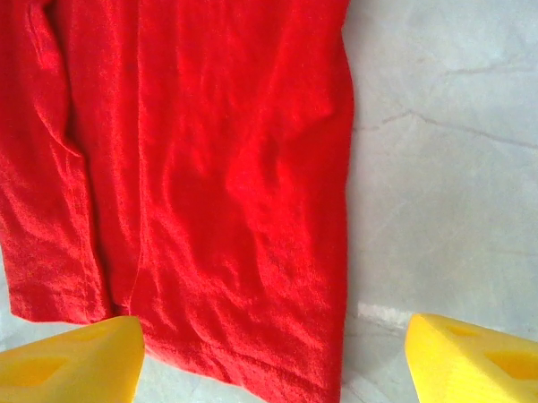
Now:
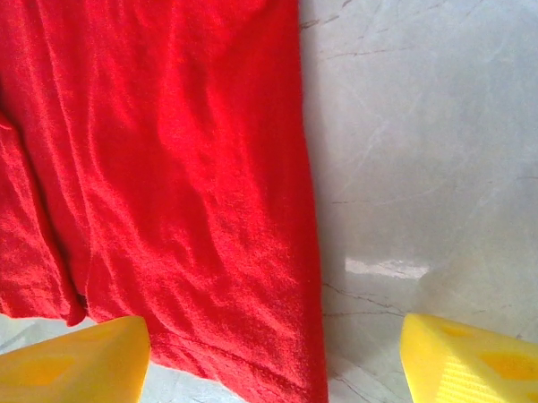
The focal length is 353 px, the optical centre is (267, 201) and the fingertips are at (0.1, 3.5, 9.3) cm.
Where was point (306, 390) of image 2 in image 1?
[326, 391]
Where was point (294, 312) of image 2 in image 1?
[325, 328]
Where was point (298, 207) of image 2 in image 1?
[337, 252]
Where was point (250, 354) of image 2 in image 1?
[279, 361]
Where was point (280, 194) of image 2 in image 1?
[326, 242]
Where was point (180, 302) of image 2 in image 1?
[219, 316]
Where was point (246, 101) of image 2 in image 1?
[309, 174]
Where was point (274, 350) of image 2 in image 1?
[301, 358]
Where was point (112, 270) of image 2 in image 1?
[159, 285]
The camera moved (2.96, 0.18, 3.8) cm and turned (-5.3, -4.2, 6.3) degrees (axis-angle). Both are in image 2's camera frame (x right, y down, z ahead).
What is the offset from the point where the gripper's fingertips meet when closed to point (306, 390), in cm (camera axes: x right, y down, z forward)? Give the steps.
In image 1: (326, 391)
Lens distortion: small
Corrected for the turn = (326, 391) rotated by (5.3, 4.2, -6.3) degrees = (368, 345)
Parallax in x = 368 - 306 = 62 px
Pixels from centre = 368 - 267 = 101 px
Depth = (focal length * move right - pixels from centre * move ahead) / parallax = (353 * 2.96 - 101 * 3.8) / 62 = (1044.88 - 383.8) / 62 = 661.08 / 62 = 10.7 cm
Right of the camera = (x - centre x) * depth / focal length = (306 - 267) * 10.7 / 353 = 1.2 cm
Down from the camera = (y - centre y) * depth / focal length = (390 - 201) * 10.7 / 353 = 5.7 cm
From the fingertips = (right, down, depth) - fingertips = (1.2, 5.7, 10.7) - (0.1, 3.5, 9.3) = (1.1, 2.2, 1.4) cm
If I closed now, would that point be between the fingertips? no
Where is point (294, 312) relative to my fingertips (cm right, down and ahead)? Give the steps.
In image 1: (325, 328)
Lens distortion: small
Corrected for the turn = (325, 328) rotated by (5.3, 4.2, -6.3) degrees = (362, 286)
Parallax in x = 362 - 294 = 68 px
Pixels from centre = 362 - 267 = 95 px
Depth = (focal length * move right - pixels from centre * move ahead) / parallax = (353 * 2.96 - 95 * 3.8) / 68 = (1044.88 - 361) / 68 = 683.88 / 68 = 10.1 cm
Right of the camera = (x - centre x) * depth / focal length = (294 - 267) * 10.1 / 353 = 0.8 cm
Down from the camera = (y - centre y) * depth / focal length = (312 - 201) * 10.1 / 353 = 3.2 cm
From the fingertips = (right, down, depth) - fingertips = (0.8, 3.2, 10.1) - (0.1, 3.5, 9.3) = (0.7, -0.3, 0.8) cm
If I closed now, would that point be between the fingertips? maybe
